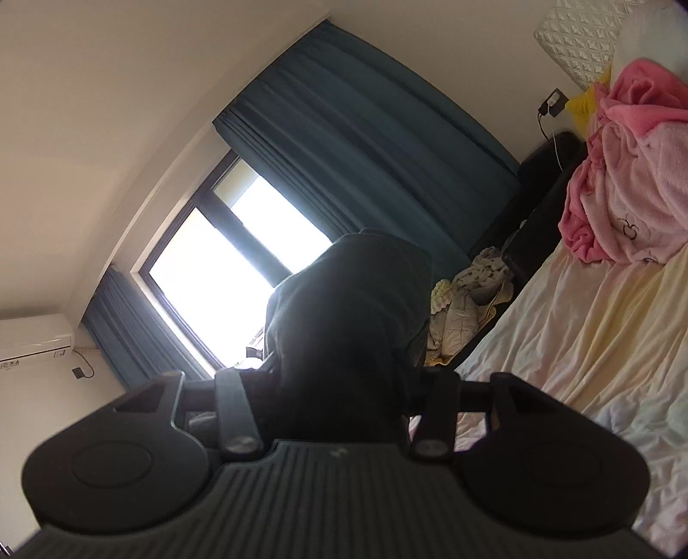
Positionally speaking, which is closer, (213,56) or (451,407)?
(451,407)

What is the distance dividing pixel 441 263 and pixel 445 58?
1.15m

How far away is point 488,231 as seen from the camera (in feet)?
5.47

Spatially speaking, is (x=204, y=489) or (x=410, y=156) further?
(x=410, y=156)

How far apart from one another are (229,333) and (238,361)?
0.22 m

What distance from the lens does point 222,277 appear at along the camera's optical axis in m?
2.16

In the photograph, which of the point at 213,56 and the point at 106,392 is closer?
the point at 213,56

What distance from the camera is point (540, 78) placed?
3.132 ft

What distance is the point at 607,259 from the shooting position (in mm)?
457

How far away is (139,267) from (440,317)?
2219 mm

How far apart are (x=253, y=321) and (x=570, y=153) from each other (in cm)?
210.4

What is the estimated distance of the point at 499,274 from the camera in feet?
4.24

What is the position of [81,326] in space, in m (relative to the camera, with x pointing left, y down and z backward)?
(2.141, 0.414, -2.040)

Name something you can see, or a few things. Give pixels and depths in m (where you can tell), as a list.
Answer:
- pink fleece garment [628, 189]
- teal curtain [370, 155]: 1.768 m

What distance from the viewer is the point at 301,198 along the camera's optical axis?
1803 mm

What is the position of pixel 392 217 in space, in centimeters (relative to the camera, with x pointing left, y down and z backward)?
(-31.1, -33.2, -176.3)

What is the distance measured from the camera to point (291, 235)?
80.76 inches

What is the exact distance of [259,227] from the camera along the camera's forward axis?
208.9 cm
